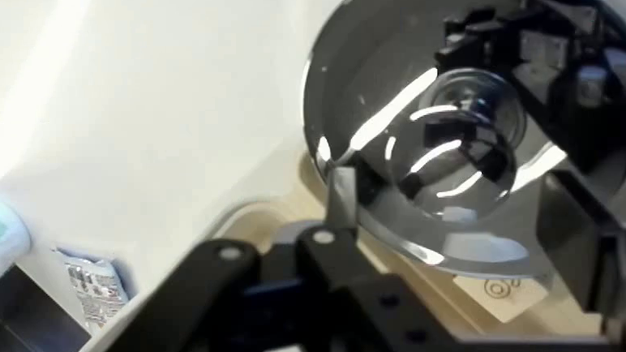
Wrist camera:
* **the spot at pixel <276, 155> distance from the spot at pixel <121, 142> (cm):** 11.3
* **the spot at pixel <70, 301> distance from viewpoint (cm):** 50.3
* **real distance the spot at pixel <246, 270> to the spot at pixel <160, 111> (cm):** 24.4
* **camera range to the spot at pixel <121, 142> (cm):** 37.1
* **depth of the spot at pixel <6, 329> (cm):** 101.1
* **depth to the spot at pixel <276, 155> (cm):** 31.6
